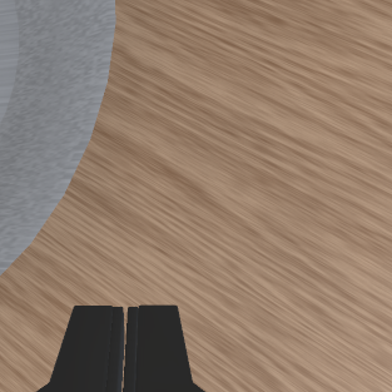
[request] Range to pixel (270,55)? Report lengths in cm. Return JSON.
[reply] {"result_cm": 20.9}
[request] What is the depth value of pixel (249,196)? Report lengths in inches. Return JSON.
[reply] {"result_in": 8.0}
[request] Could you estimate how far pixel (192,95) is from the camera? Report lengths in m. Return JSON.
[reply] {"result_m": 0.216}
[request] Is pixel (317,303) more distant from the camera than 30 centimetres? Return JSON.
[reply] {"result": false}
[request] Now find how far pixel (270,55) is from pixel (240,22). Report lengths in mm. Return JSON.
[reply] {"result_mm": 18}
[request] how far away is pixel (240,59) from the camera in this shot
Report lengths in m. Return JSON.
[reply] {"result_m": 0.212}
